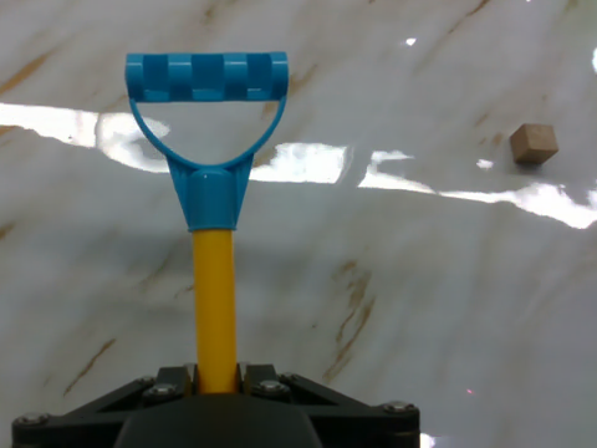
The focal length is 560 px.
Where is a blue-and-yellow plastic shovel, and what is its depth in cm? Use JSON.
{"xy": [174, 76], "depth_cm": 18.2}
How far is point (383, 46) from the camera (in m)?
0.403
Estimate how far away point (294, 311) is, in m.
0.323
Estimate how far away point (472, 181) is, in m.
0.366
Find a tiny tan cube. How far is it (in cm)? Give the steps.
Pixel: (534, 141)
Endpoints: (534, 125), (534, 163)
Size in pixels = 163 - 125 = 38 px
Real size ≈ 2.5 cm
Distance = focal length * real size / size in pixels = 560 * 2.5 / 38 = 36.8 cm
